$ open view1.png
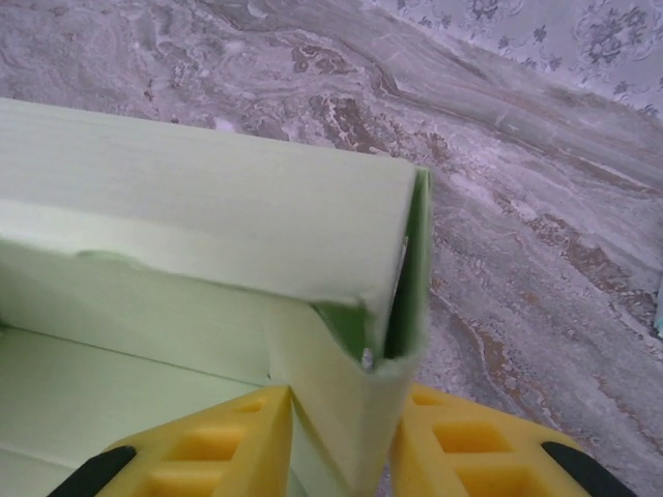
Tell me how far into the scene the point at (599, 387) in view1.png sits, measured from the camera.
It's roughly 18 cm from the lens.
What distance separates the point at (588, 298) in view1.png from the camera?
Close to 21 cm.
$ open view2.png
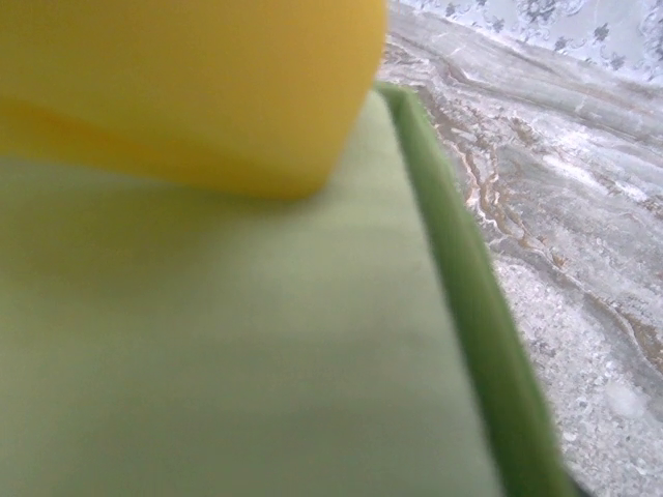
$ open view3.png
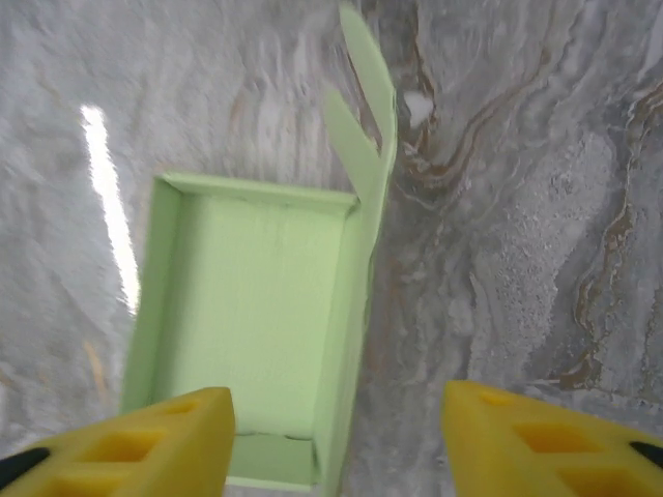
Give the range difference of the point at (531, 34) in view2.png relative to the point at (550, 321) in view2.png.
Looks like 25 cm.
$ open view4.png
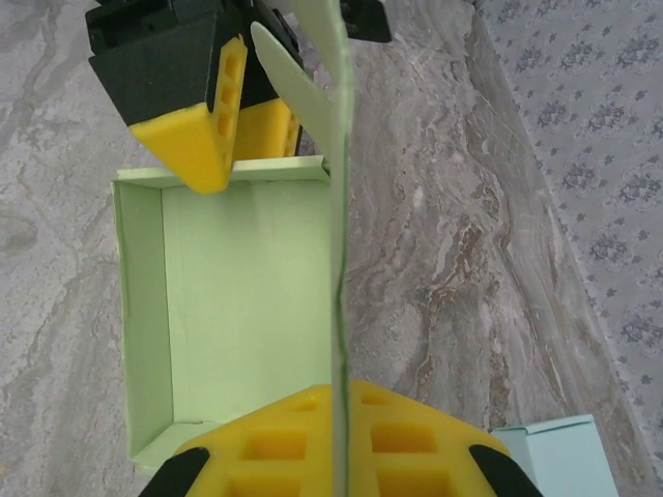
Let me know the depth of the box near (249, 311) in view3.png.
Somewhere near 24 cm.
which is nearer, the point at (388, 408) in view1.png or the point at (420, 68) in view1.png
The point at (388, 408) in view1.png is closest.
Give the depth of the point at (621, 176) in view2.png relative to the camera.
That's 23 cm.
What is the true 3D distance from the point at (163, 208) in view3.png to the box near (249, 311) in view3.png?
approx 8 cm
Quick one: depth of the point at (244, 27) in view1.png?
I'd say 34 cm.
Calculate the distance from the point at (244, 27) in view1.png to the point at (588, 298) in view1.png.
It's about 33 cm.
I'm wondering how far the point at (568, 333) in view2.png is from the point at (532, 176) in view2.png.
About 10 cm apart.
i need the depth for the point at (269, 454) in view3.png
About 23 cm.
